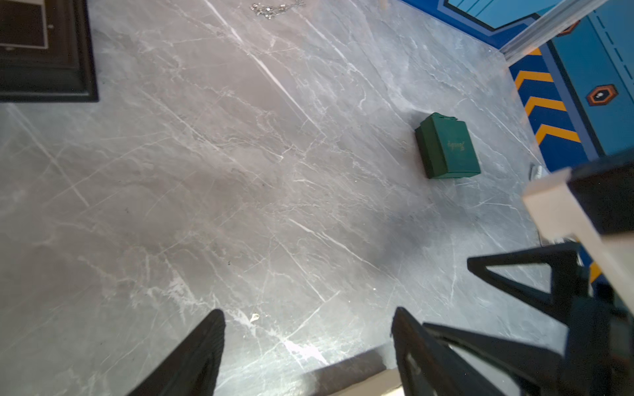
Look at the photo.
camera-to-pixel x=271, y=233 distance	224 mm
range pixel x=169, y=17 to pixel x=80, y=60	106 mm
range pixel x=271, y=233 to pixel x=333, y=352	126 mm
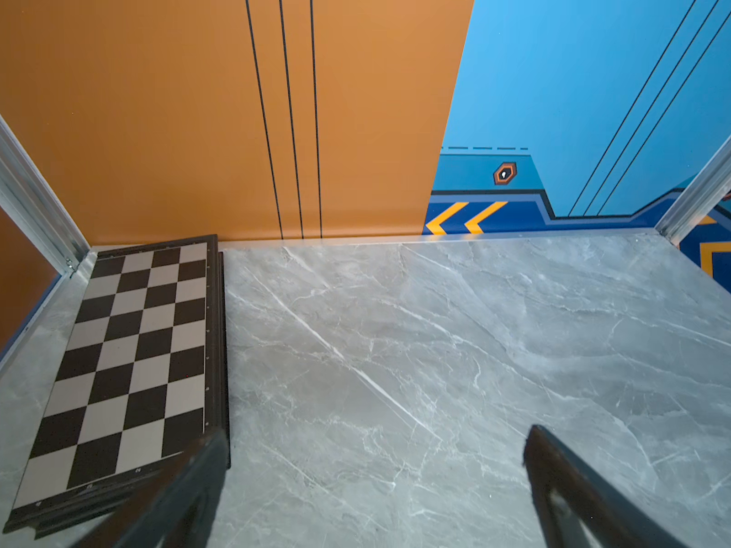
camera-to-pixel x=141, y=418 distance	312 mm
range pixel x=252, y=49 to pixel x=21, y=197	382 mm
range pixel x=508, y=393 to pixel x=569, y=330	161 mm
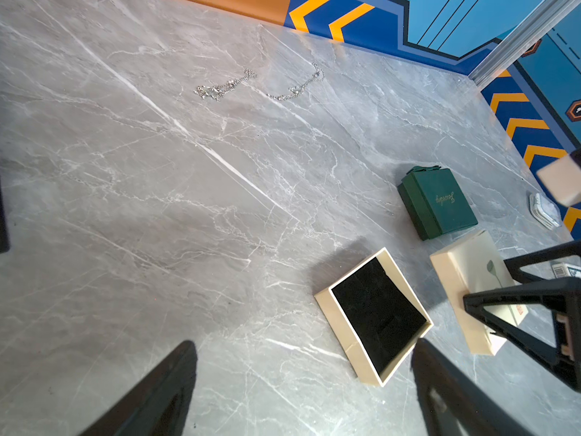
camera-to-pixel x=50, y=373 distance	168 mm
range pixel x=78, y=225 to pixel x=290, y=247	176 mm
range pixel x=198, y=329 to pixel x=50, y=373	87 mm
